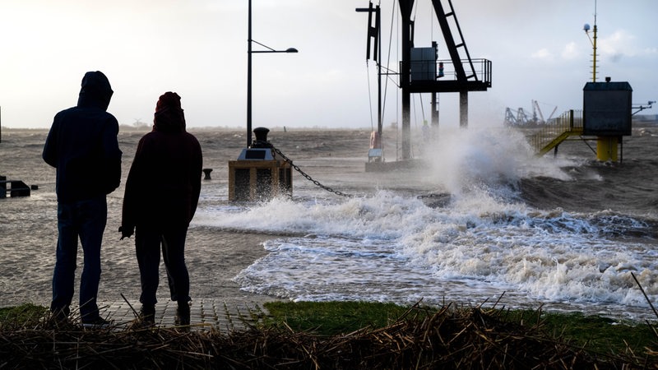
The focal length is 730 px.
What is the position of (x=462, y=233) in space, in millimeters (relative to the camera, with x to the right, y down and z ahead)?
(2380, 871, 12977)

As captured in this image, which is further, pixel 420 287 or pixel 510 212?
pixel 510 212

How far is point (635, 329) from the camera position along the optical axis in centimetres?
592

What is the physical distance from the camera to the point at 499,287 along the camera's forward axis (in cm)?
876

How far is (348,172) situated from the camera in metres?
36.8

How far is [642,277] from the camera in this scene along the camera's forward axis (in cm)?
899

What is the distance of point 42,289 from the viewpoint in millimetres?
8094

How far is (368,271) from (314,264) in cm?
90

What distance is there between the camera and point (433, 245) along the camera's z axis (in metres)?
11.6

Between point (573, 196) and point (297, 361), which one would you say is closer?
point (297, 361)

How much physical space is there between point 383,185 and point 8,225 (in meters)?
15.2

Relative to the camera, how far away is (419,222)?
14.3m

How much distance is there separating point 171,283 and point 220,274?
11.2ft

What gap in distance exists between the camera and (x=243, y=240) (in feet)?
42.0

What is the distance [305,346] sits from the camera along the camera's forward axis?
3.21 meters

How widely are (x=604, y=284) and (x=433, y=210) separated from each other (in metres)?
7.29

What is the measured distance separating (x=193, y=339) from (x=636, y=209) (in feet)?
69.9

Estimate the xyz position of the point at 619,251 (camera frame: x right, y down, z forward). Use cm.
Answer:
(460, 105, 1154)

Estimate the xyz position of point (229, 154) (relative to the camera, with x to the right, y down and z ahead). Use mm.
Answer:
(-8465, -2564, 62250)

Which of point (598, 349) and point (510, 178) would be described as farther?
point (510, 178)

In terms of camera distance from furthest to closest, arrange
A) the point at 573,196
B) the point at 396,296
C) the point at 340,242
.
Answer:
the point at 573,196
the point at 340,242
the point at 396,296

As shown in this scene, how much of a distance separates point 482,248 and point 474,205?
704cm

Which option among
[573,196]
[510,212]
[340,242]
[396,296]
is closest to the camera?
[396,296]
